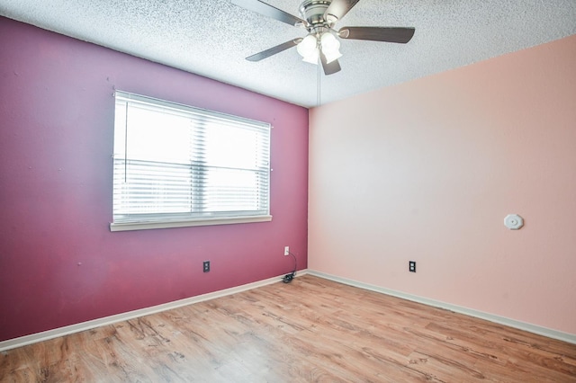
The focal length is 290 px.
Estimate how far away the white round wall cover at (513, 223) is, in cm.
246.1
